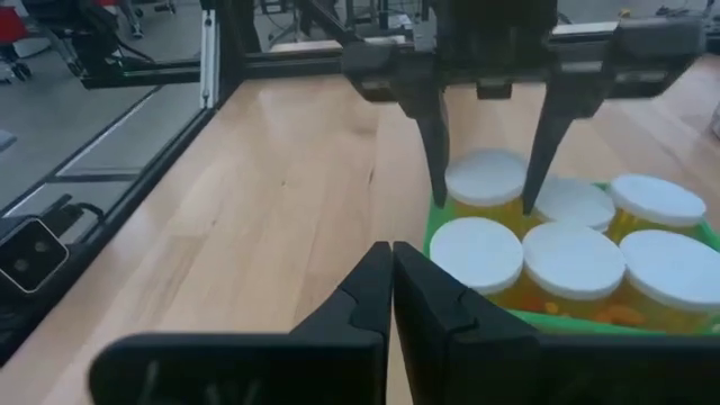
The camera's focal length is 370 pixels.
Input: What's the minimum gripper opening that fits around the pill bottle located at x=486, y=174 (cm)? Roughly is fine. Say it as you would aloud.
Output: four centimetres
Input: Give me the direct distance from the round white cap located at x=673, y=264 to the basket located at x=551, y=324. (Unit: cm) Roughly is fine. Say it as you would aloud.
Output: six centimetres
